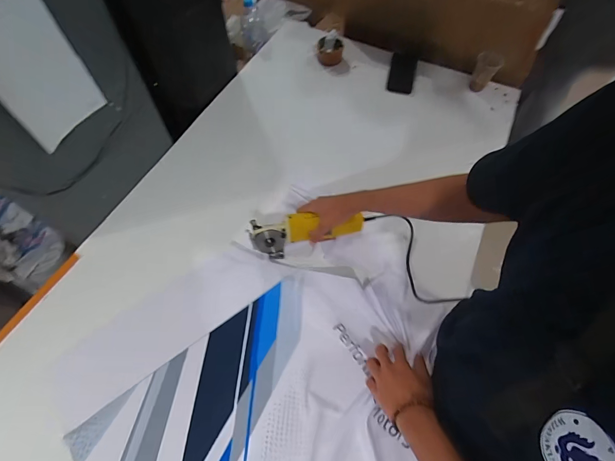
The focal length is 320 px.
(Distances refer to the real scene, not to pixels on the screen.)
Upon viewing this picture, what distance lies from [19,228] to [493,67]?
1.844m

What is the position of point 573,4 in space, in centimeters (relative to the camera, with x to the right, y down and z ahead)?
(74.0, -63.0, 89.2)

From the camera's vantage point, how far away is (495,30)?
85.4 centimetres

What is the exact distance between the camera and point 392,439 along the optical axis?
0.553 meters

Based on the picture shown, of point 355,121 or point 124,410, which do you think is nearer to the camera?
point 124,410

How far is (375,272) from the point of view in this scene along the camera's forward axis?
68.7 cm

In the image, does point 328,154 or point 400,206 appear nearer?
point 400,206

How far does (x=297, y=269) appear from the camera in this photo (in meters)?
0.682

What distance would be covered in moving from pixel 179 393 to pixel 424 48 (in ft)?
3.395

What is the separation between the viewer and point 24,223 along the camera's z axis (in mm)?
1372

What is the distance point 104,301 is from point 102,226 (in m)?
0.160

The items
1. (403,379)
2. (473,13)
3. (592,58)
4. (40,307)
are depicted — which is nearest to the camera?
(403,379)

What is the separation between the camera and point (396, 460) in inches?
21.39

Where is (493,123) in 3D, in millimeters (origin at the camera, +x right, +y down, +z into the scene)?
(532, -308, 919)

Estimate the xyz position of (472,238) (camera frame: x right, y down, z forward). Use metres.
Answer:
(0.346, 0.018, 0.671)

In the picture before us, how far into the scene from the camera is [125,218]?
720mm

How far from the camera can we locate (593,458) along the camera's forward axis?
200mm

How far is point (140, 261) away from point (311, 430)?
1.612 feet

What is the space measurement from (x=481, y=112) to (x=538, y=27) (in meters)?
0.248

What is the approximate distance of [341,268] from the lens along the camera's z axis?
0.690 m

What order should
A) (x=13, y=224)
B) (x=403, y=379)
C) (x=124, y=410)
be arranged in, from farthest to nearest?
1. (x=13, y=224)
2. (x=124, y=410)
3. (x=403, y=379)

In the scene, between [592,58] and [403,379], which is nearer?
[403,379]

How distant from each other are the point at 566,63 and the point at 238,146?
104.8cm
